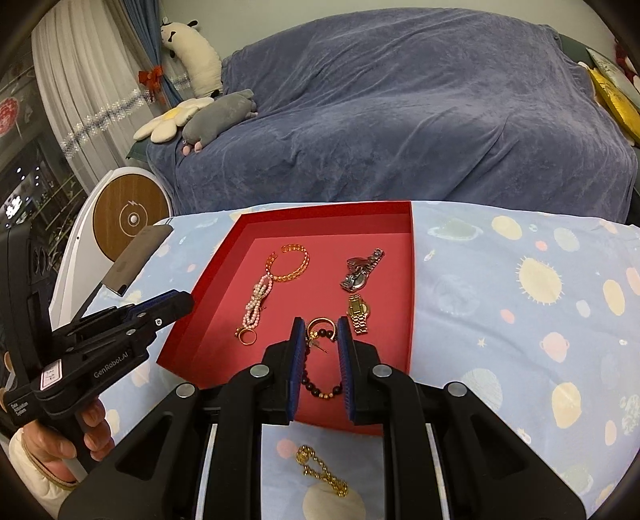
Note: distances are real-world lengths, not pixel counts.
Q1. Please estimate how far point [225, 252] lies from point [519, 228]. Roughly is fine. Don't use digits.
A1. sixteen inches

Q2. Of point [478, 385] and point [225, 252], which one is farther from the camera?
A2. point [225, 252]

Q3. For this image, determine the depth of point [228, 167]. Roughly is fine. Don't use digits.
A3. thirty-six inches

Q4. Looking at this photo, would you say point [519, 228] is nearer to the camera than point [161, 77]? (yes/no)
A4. yes

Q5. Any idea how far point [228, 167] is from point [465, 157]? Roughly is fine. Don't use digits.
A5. thirty-four inches

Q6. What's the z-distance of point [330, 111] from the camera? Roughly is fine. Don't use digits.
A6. thirty-two inches

